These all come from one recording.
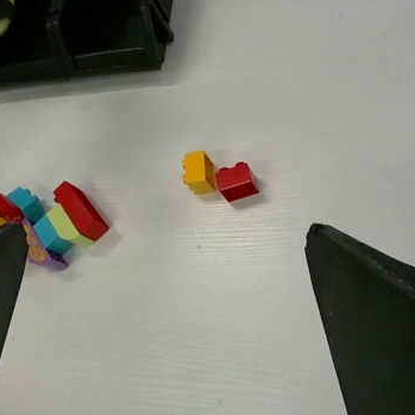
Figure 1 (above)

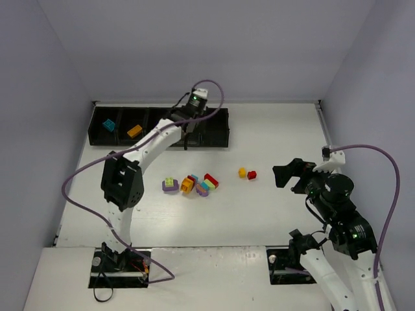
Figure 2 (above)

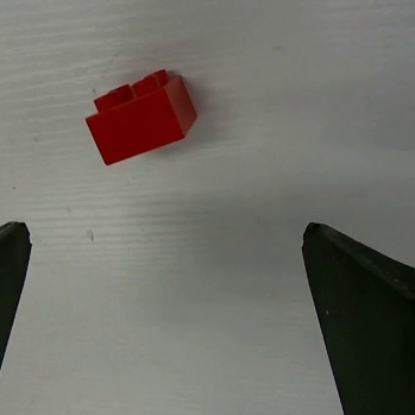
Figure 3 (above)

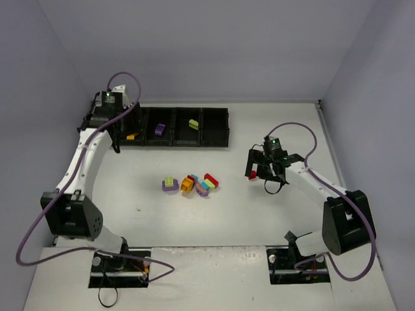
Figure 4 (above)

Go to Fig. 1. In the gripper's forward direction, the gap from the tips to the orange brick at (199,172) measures 20.3 cm.
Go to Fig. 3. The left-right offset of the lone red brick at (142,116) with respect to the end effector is 0.8 cm left.
